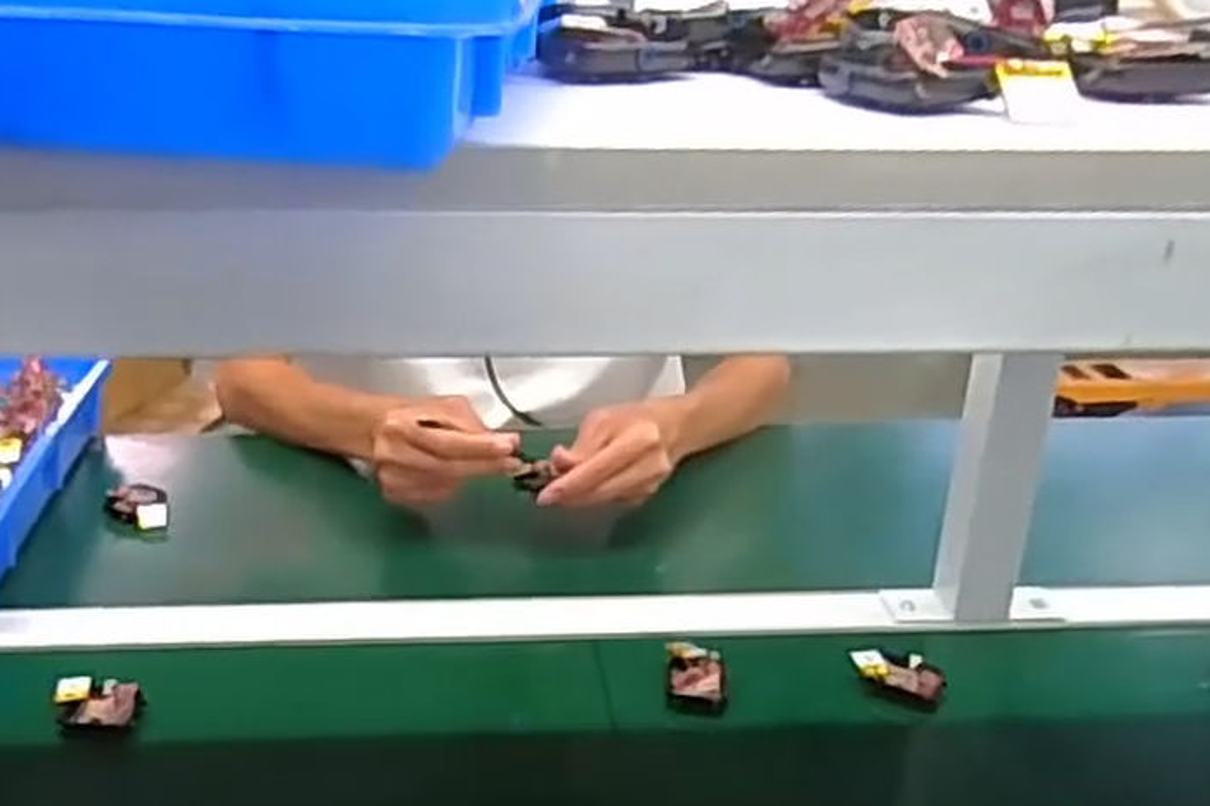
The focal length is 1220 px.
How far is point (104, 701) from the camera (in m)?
0.735
